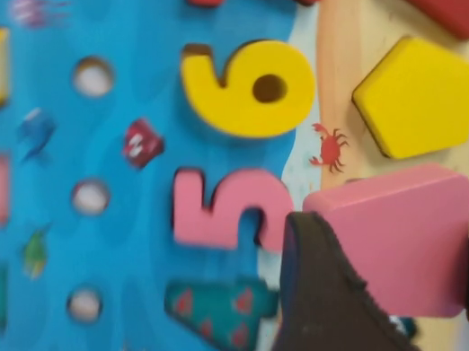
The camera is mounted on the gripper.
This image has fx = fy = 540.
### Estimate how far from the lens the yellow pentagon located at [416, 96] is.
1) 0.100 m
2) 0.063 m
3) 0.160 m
3) 0.160 m

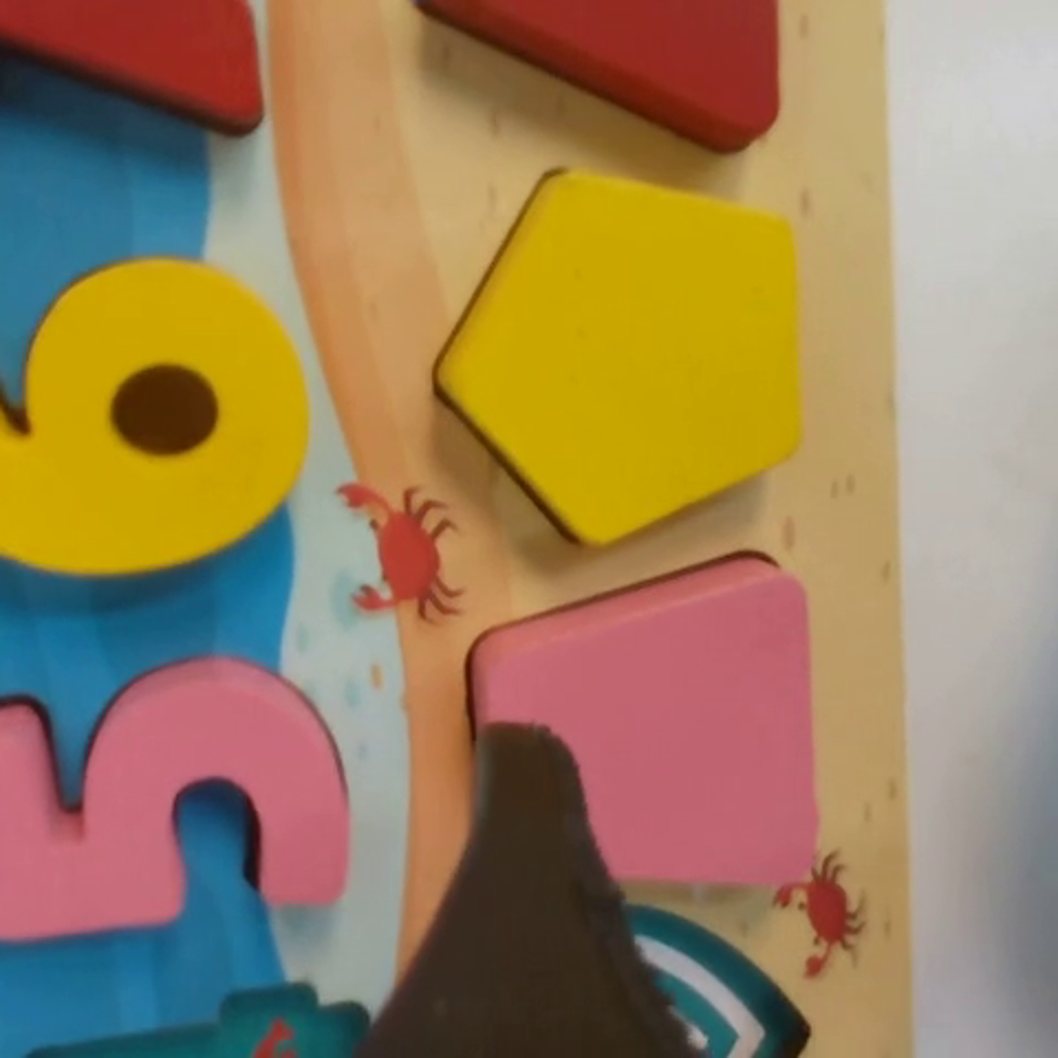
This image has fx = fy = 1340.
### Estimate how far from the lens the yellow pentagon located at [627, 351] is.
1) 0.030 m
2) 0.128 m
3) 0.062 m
2) 0.128 m

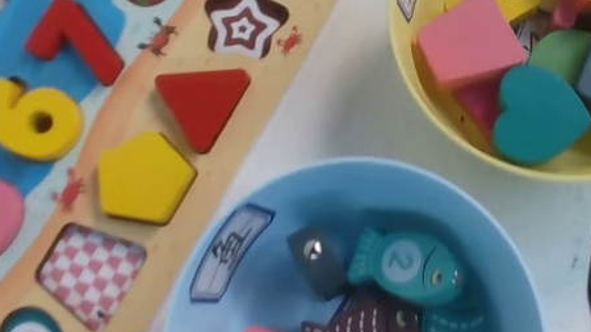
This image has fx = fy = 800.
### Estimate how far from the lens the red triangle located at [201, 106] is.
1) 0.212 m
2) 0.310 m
2) 0.310 m

